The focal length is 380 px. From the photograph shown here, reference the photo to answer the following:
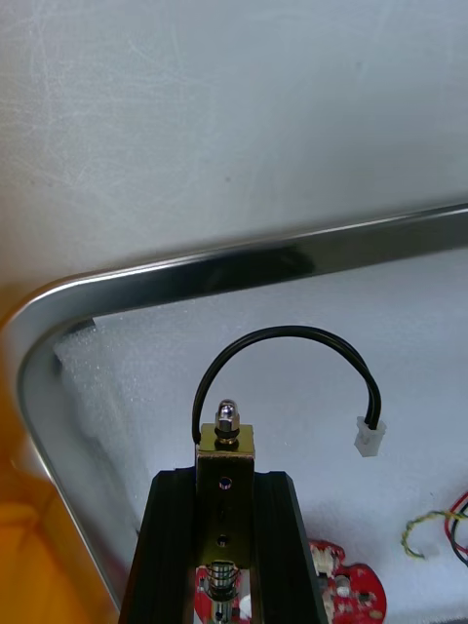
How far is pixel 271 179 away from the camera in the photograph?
11.8 cm

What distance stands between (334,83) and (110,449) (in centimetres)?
14.7

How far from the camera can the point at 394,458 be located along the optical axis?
6.43 inches

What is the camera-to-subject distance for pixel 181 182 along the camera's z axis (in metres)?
0.12

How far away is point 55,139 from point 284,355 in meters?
0.10

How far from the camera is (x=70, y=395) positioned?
0.431 ft

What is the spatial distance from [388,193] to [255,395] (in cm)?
8.4

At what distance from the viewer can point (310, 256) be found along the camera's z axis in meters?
0.10

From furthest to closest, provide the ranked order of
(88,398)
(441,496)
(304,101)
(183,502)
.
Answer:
(441,496) → (88,398) → (304,101) → (183,502)

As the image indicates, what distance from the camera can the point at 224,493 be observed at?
9.1 centimetres

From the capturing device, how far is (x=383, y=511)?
0.573ft

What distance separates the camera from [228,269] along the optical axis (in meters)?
0.10

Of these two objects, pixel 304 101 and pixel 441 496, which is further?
pixel 441 496

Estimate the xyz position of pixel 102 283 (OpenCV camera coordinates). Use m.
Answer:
(-0.030, -0.005, 0.095)

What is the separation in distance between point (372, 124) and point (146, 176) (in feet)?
0.23

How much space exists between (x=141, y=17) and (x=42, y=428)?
0.12 meters

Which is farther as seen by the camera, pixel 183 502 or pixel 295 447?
pixel 295 447

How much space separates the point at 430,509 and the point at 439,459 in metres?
0.03

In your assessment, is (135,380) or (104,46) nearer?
(104,46)

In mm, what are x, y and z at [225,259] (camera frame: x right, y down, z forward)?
(0, -11, 97)

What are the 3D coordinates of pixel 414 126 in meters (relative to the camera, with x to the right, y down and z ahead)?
(0.058, -0.054, 0.117)

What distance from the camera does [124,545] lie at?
154 mm

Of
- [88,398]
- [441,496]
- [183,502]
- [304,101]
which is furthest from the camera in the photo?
[441,496]
